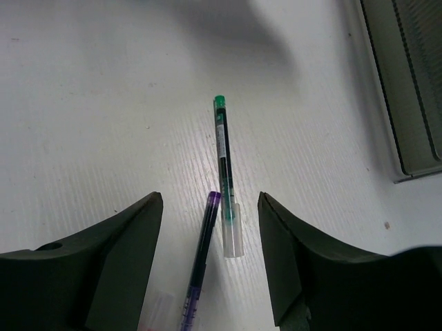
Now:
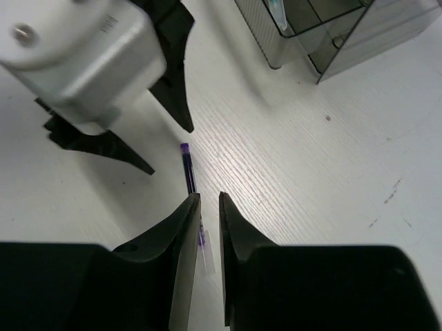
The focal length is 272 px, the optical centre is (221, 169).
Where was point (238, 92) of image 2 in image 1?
[297, 153]
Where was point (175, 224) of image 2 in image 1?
on the gripper
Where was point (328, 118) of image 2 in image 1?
[386, 226]
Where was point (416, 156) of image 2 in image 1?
out of view
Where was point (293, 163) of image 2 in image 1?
hidden
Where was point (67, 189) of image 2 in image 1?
[37, 191]
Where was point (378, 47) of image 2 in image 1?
out of view
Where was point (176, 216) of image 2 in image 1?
on the gripper
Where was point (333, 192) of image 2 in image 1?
hidden
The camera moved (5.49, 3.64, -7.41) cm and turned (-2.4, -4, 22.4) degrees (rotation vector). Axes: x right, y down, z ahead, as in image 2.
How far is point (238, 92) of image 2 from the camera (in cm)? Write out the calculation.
Match in image 1: (297, 153)
Lens distortion: small
With the camera's turn undone = (297, 153) rotated by (2.4, 4, -22.4) degrees = (303, 109)
Parallax in x = 303 - 238 = 65 px
Pixels from centre = 303 - 221 = 82 px
Depth = (focal length * move right - pixels from centre * move ahead) / parallax = (272 * 5.49 - 82 * (-7.41)) / 65 = (1493.28 - (-607.62)) / 65 = 2100.9 / 65 = 32.3 cm
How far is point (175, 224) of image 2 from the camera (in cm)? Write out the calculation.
Match in image 1: it moves with the camera, so can't triangulate
Depth ~ 9.8 cm
